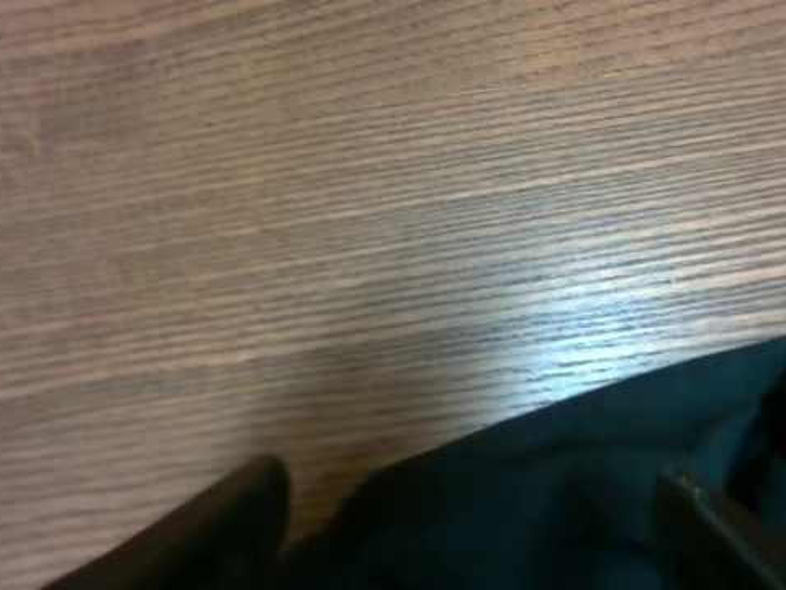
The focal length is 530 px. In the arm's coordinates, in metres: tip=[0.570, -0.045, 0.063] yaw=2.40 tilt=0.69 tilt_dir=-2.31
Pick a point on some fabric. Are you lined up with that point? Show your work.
Fabric: at (785, 417)
Spot straight below the gripper: (471, 461)
Error right in the image ≈ 0.093 m
Error up in the image ≈ 0.014 m
Image right, in the arm's axes = (cos(yaw), sin(yaw)) = (cos(2.40), sin(2.40)) = (-0.737, 0.675)
Image up, in the arm's axes = (-sin(yaw), cos(yaw)) = (-0.675, -0.737)
Move = error right × image right + error up × image up = 0.093 × (-0.737, 0.675) + 0.014 × (-0.675, -0.737) = (-0.078, 0.052) m
New position = tip + move = (0.570, -0.045) + (-0.078, 0.052) = (0.492, 0.007) m
Distance to move = √((-0.078)² + 0.052²) = 0.094 m
Lined up (within 0.02 m)? 0.094 ≥ 0.02, so no
